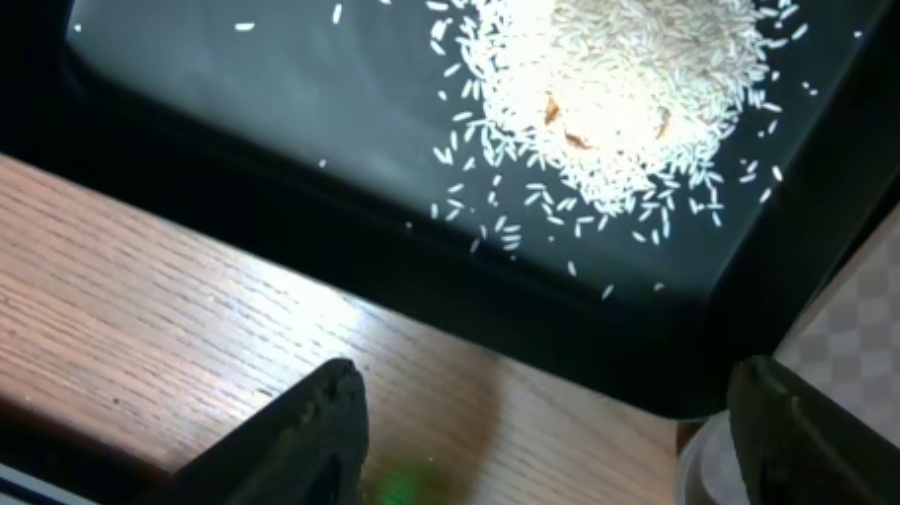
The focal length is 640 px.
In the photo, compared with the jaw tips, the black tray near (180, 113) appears higher.
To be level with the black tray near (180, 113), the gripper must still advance 14cm.
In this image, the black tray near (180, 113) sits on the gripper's left.
